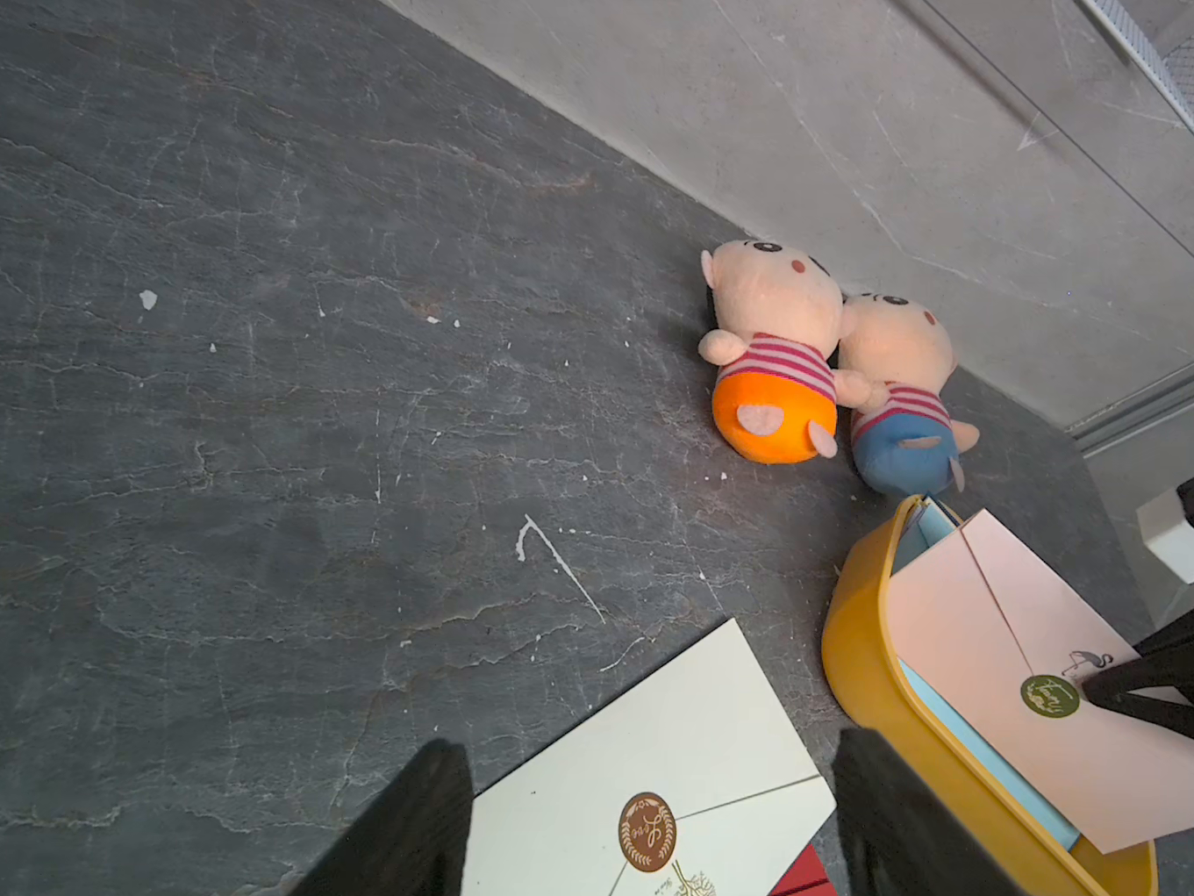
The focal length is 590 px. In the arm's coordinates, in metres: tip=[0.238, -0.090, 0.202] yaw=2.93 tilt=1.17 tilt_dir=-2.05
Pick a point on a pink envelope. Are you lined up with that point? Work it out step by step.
Pink envelope: at (990, 622)
Going straight down, the gripper lands at: (397, 847)
Offset right in the picture ≈ 0.297 m
Offset up in the picture ≈ 0.107 m
Picture right, in the arm's axes = (cos(yaw), sin(yaw)) = (cos(2.93), sin(2.93)) = (-0.978, 0.210)
Picture up, in the arm's axes = (-sin(yaw), cos(yaw)) = (-0.210, -0.978)
Move = offset right × picture right + offset up × picture up = 0.297 × (-0.978, 0.210) + 0.107 × (-0.210, -0.978) = (-0.313, -0.042) m
Goal = tip + move = (0.238, -0.090) + (-0.313, -0.042) = (-0.075, -0.132) m
Length of the move = √((-0.313)² + (-0.042)²) = 0.316 m
Lined up (within 0.02 m)? 0.316 ≥ 0.02, so no
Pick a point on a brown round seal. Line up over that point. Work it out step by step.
Brown round seal: at (646, 820)
Going straight down, the gripper lands at: (397, 847)
Offset right in the picture ≈ 0.111 m
Offset up in the picture ≈ 0.013 m
Picture right, in the arm's axes = (cos(yaw), sin(yaw)) = (cos(2.93), sin(2.93)) = (-0.978, 0.210)
Picture up, in the arm's axes = (-sin(yaw), cos(yaw)) = (-0.210, -0.978)
Move = offset right × picture right + offset up × picture up = 0.111 × (-0.978, 0.210) + 0.013 × (-0.210, -0.978) = (-0.111, 0.011) m
Goal = tip + move = (0.238, -0.090) + (-0.111, 0.011) = (0.127, -0.079) m
Length of the move = √((-0.111)² + 0.011²) = 0.112 m
Lined up before moving (within 0.02 m)? 0.112 ≥ 0.02, so no
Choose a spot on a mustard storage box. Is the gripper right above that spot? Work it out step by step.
Mustard storage box: at (1113, 882)
Going straight down, the gripper lands at: (397, 847)
Offset right in the picture ≈ 0.412 m
Offset up in the picture ≈ -0.012 m
Picture right, in the arm's axes = (cos(yaw), sin(yaw)) = (cos(2.93), sin(2.93)) = (-0.978, 0.210)
Picture up, in the arm's axes = (-sin(yaw), cos(yaw)) = (-0.210, -0.978)
Move = offset right × picture right + offset up × picture up = 0.412 × (-0.978, 0.210) + (-0.012) × (-0.210, -0.978) = (-0.400, 0.098) m
Goal = tip + move = (0.238, -0.090) + (-0.400, 0.098) = (-0.162, 0.008) m
Length of the move = √((-0.400)² + 0.098²) = 0.412 m
Lined up (within 0.02 m)? 0.412 ≥ 0.02, so no
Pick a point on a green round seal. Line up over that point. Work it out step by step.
Green round seal: at (1049, 691)
Going straight down, the gripper lands at: (397, 847)
Offset right in the picture ≈ 0.337 m
Offset up in the picture ≈ 0.074 m
Picture right, in the arm's axes = (cos(yaw), sin(yaw)) = (cos(2.93), sin(2.93)) = (-0.978, 0.210)
Picture up, in the arm's axes = (-sin(yaw), cos(yaw)) = (-0.210, -0.978)
Move = offset right × picture right + offset up × picture up = 0.337 × (-0.978, 0.210) + 0.074 × (-0.210, -0.978) = (-0.345, -0.002) m
Goal = tip + move = (0.238, -0.090) + (-0.345, -0.002) = (-0.107, -0.092) m
Length of the move = √((-0.345)² + (-0.002)²) = 0.345 m
Lined up before moving (within 0.02 m)? 0.345 ≥ 0.02, so no
